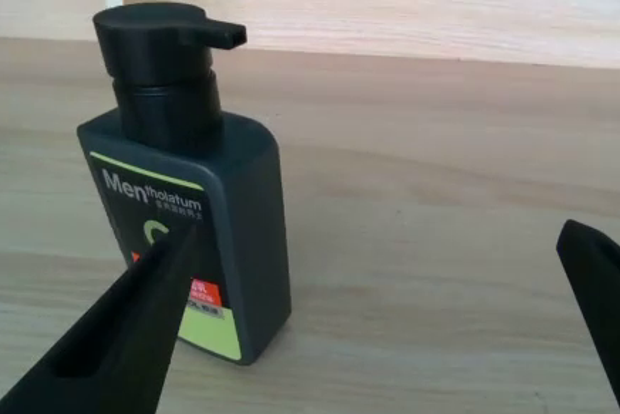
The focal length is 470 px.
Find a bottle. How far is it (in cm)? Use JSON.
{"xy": [184, 157], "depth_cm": 15.0}
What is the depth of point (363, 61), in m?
0.504
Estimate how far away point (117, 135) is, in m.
0.160
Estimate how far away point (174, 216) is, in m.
0.164
